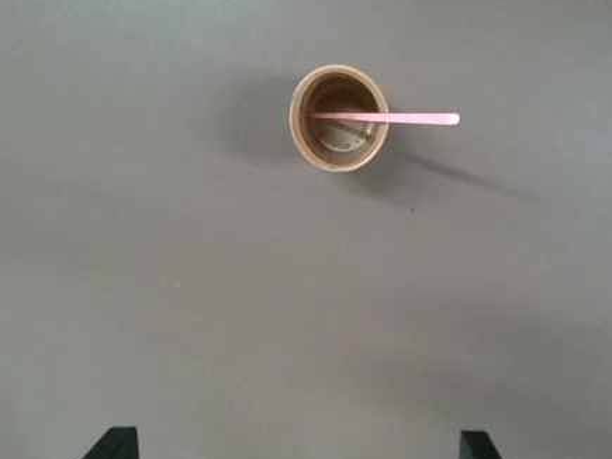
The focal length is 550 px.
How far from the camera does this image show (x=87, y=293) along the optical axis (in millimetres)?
618

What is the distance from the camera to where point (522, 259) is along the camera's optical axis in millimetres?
568

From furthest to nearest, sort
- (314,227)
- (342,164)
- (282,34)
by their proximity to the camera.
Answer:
(314,227), (282,34), (342,164)

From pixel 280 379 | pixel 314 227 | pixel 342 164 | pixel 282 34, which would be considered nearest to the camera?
pixel 342 164

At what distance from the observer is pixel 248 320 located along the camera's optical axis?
0.608 m

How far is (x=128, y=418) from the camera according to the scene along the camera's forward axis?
64.6 cm

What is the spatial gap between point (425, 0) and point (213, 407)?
19.51 inches

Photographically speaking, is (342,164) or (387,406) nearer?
(342,164)

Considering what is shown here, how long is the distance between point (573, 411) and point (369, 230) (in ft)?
1.040

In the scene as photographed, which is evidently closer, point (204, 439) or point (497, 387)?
point (497, 387)

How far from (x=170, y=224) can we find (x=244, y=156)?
4.28 inches

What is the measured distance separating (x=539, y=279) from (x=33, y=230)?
0.552 metres

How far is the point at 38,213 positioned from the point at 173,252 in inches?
5.94

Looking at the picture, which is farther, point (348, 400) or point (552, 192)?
point (348, 400)

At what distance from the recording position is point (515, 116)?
54.0cm

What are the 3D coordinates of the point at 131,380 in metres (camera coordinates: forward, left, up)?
(0.635, 0.200, -0.175)

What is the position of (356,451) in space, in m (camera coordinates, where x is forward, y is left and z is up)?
(0.629, -0.060, -0.261)

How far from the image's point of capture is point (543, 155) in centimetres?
54.5

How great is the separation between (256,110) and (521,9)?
0.278 m

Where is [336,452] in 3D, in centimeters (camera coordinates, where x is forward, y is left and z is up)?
(63.2, -3.7, -26.3)

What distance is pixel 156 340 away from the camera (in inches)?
24.50

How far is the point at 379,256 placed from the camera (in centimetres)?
58.1

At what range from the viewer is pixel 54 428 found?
0.657 m
